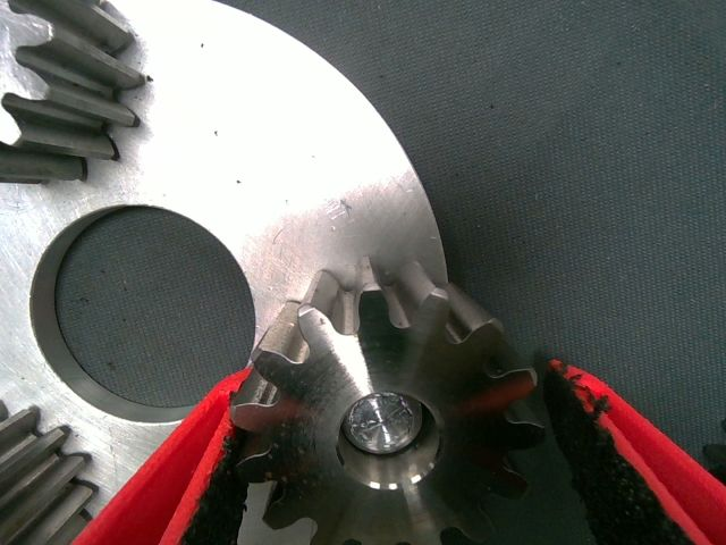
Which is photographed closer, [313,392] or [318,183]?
[313,392]

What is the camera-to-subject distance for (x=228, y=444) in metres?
0.071

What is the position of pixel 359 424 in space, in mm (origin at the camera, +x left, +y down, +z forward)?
(2, 27, 75)

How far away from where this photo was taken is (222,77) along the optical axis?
3.49 inches

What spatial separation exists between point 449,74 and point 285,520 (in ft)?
0.309

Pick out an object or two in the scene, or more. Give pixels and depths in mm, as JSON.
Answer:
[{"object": "shiny pin", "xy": [383, 422], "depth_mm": 74}, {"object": "larger gear", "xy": [340, 369], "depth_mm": 69}, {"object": "round bright metal plate", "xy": [284, 136], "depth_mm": 91}]

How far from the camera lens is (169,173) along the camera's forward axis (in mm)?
92

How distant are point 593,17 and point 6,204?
0.440ft

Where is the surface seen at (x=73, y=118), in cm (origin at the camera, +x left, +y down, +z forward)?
(5.5, -2.7, 7.9)

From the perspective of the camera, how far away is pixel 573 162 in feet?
0.330

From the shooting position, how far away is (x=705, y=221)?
0.339ft

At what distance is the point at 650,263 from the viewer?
10.5cm

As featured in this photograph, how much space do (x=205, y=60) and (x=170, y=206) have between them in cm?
3.1

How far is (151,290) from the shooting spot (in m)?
0.101

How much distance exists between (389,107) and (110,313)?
8.1 centimetres

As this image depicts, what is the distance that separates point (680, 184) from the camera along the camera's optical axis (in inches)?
4.01

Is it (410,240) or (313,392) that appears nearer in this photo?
(313,392)
